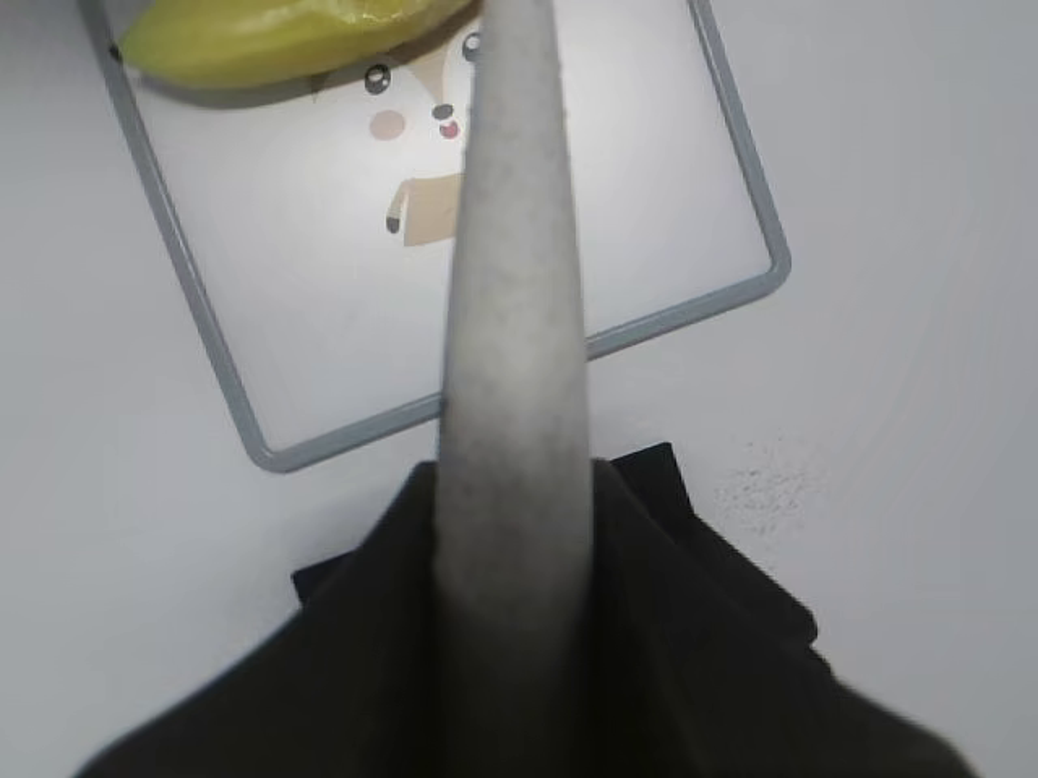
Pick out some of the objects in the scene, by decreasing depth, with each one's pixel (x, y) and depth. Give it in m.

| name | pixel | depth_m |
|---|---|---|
| white tray | [307, 226] | 0.298 |
| yellow banana | [182, 42] | 0.262 |

